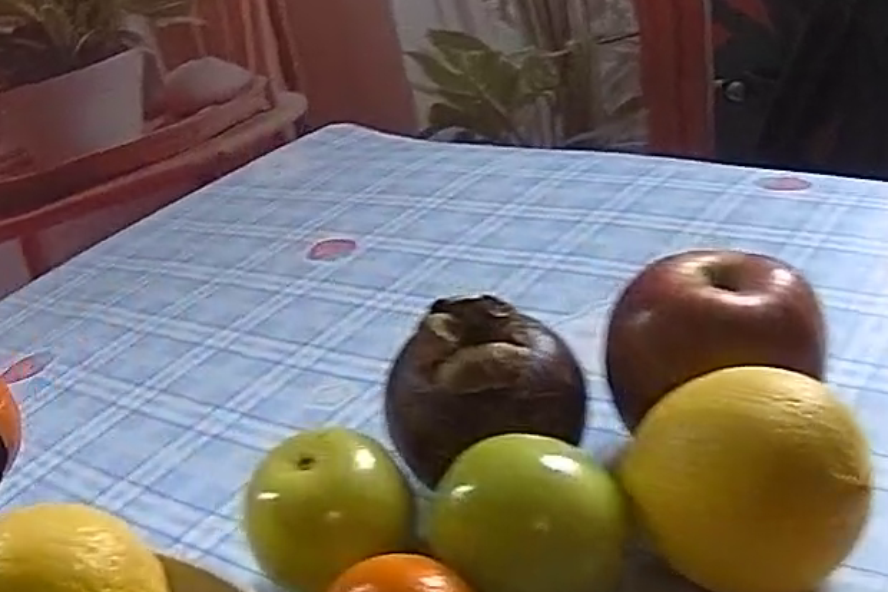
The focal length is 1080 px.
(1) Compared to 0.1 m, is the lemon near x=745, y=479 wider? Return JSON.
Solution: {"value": false}
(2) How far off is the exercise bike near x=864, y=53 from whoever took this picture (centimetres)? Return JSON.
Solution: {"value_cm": 109.3}
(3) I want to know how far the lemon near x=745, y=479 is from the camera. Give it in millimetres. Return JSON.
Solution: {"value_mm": 232}
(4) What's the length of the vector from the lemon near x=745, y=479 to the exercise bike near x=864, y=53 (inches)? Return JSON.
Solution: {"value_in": 41.0}
